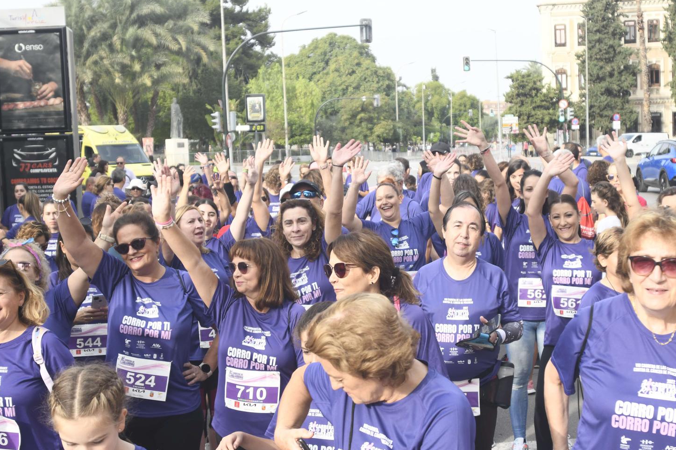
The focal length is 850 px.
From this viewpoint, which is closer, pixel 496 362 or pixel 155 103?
pixel 496 362

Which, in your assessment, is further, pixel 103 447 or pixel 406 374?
pixel 103 447

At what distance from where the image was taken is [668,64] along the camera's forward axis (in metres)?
74.9

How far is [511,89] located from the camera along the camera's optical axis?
59.5 m

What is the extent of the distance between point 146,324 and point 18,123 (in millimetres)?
11575

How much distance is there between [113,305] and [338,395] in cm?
225

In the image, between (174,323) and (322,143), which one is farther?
(322,143)

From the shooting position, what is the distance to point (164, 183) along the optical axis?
15.8 ft

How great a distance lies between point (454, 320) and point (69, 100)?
11960mm

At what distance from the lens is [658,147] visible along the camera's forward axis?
2957 centimetres

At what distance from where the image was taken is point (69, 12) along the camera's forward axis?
142ft

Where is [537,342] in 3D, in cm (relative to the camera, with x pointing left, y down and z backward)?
(-154, 91, -652)

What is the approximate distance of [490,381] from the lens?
15.3 feet

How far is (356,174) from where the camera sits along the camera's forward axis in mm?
6596

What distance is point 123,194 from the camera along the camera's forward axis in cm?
1225

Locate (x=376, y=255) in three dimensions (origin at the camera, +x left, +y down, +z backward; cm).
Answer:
(-17, 13, -373)

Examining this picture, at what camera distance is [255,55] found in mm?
64232

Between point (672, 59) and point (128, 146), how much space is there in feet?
142

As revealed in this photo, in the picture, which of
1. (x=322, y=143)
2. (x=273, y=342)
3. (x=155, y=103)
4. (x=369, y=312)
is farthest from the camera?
(x=155, y=103)

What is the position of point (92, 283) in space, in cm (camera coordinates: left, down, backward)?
(132, 32, -467)

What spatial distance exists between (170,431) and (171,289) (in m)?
0.75

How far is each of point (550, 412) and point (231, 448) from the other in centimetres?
124

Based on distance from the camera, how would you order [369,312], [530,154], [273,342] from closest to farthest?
[369,312] → [273,342] → [530,154]
